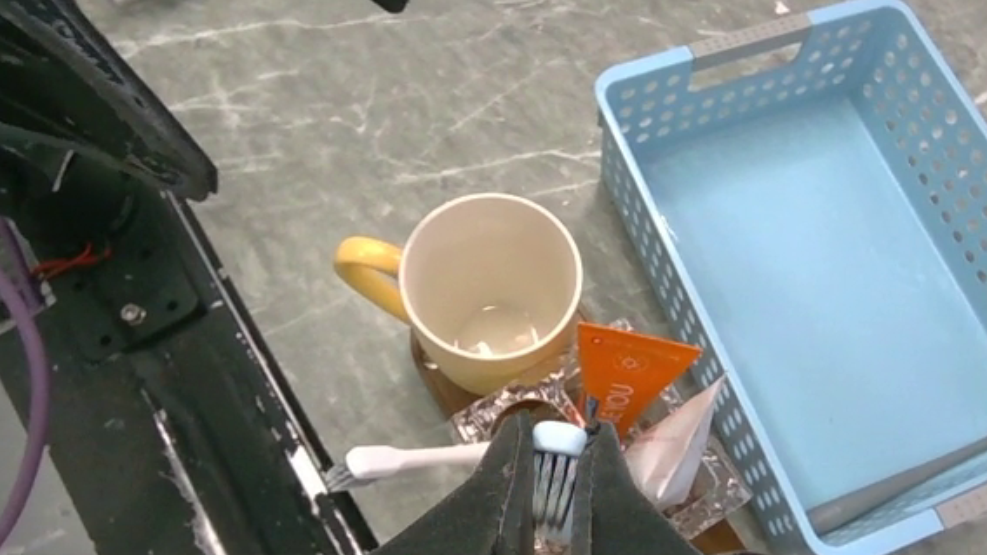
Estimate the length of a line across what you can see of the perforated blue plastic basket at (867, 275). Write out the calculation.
Actual size ~ 29.6 cm
Opposite edges: (760, 26), (985, 511)
Apparent size = sqrt((985 - 760)**2 + (511 - 26)**2) = 535 px
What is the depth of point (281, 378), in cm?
44.2
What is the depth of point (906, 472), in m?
0.44
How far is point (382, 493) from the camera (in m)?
0.42
